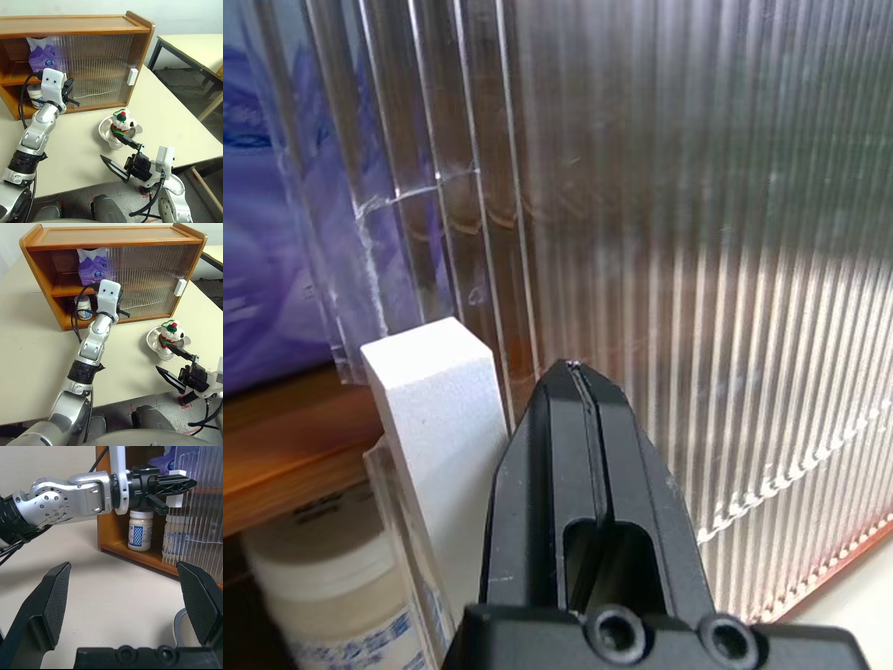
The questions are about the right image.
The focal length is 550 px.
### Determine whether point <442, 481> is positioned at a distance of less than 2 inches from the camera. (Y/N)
N

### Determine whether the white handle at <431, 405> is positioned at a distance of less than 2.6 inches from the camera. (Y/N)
N

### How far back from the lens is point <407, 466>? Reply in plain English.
The depth is 3.4 inches.

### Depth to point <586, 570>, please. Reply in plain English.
The depth is 2.9 inches.

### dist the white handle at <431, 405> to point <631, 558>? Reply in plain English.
Straight line: 1.5 inches.

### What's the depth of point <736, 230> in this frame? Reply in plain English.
Looks like 8.1 inches.

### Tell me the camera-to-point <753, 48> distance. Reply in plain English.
It's 7.1 inches away.

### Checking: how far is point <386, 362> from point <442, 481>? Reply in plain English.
Roughly 0.9 inches.

